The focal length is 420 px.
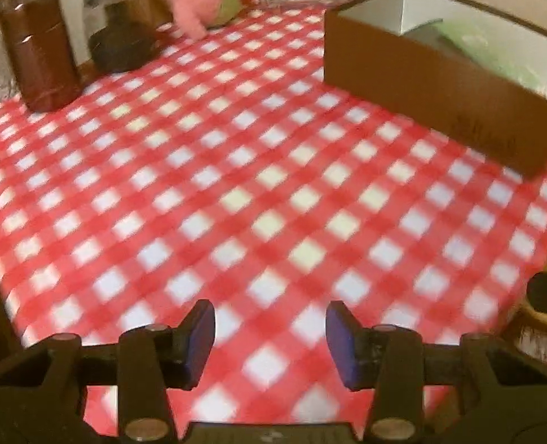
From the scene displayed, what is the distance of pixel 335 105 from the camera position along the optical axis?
581 mm

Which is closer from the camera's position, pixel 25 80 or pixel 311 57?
pixel 25 80

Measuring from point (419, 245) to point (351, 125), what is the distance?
0.209m

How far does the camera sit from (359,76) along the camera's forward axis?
0.567m

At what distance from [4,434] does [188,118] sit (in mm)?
561

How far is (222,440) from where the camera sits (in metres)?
0.060

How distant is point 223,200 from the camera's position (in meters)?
0.467

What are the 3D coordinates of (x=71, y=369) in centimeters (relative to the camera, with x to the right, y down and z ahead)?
(-4.2, 3.1, 7.8)

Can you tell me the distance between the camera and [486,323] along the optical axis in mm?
339

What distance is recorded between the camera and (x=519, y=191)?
45.4 cm

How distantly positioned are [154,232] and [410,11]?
601 mm

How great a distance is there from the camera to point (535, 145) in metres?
0.428

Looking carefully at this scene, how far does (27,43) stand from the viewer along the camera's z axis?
0.520 m

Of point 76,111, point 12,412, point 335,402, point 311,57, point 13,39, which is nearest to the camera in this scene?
point 12,412

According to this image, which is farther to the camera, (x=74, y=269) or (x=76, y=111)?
(x=76, y=111)

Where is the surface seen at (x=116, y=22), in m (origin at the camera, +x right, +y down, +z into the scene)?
(-0.269, -0.340, 0.626)

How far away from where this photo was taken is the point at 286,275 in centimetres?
39.6

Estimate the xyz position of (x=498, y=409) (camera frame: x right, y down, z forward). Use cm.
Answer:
(4.0, 3.4, 6.1)

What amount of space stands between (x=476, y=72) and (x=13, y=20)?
64.4 centimetres

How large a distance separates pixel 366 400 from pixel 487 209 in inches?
10.46

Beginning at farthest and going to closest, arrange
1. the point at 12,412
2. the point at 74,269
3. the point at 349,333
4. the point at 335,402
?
1. the point at 74,269
2. the point at 335,402
3. the point at 349,333
4. the point at 12,412

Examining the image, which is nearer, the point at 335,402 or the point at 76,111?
the point at 335,402

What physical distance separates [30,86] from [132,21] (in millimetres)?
209
